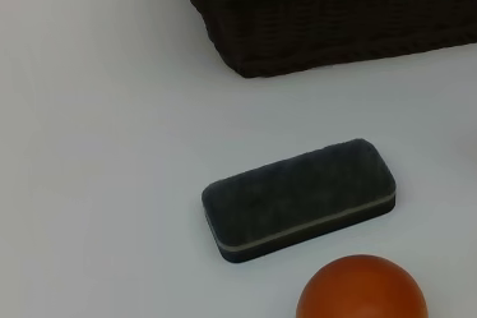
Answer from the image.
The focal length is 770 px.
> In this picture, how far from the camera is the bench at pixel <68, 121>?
Approximately 0.479 m
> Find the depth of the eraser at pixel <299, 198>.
Approximately 0.419 m
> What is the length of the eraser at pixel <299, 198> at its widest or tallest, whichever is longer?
Approximately 0.104 m
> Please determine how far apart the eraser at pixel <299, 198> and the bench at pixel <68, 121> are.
Approximately 0.166 m
